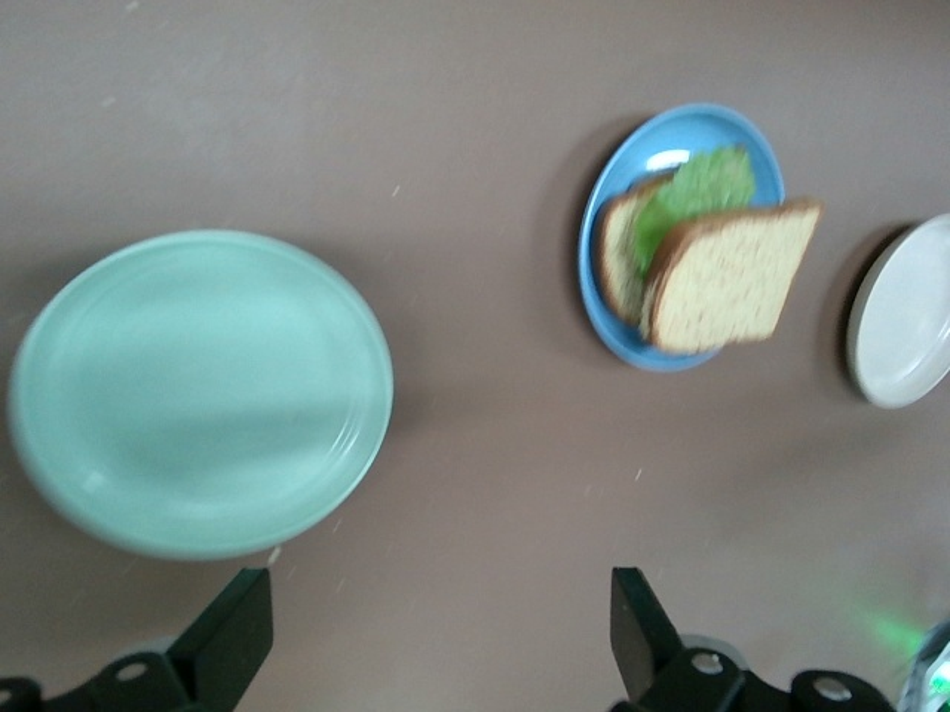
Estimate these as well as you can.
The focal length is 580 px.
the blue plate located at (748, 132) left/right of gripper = right
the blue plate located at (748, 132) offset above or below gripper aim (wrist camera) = up by 0.216 meters
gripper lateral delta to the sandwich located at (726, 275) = right by 0.191 meters
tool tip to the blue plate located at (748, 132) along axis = 0.303 meters
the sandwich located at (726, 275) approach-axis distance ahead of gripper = 0.267 meters
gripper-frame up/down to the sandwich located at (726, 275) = up by 0.103 meters
